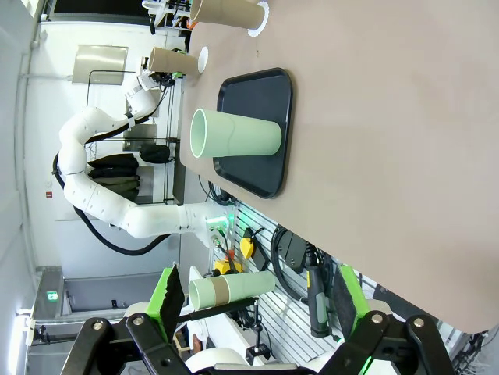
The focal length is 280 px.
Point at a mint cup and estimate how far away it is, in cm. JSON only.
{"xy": [221, 134], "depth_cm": 45.8}
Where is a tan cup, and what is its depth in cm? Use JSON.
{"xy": [239, 13], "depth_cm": 54.2}
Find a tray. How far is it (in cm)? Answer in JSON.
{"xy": [260, 94], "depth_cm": 59.2}
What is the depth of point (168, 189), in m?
4.691
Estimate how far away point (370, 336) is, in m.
0.085
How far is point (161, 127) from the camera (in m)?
4.224
